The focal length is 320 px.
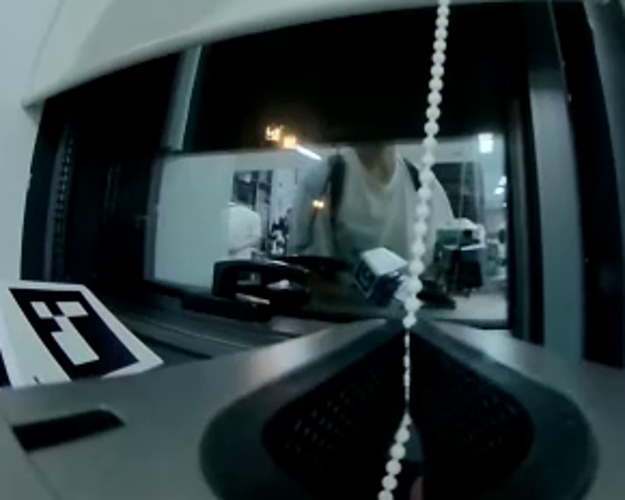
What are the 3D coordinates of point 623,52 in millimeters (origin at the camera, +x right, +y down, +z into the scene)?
(214, -129, 129)

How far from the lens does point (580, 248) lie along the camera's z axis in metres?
0.19

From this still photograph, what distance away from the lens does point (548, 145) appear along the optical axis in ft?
0.64

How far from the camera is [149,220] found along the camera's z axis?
63.8cm

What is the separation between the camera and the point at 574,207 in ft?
0.62

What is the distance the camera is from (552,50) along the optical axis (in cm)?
18.3

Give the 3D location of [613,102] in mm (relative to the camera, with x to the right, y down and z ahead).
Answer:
(197, -89, 139)

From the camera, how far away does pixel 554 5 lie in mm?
176

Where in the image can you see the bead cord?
(436, 91)

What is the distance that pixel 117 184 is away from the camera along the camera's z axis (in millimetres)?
582

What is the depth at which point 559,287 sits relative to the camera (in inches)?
7.95
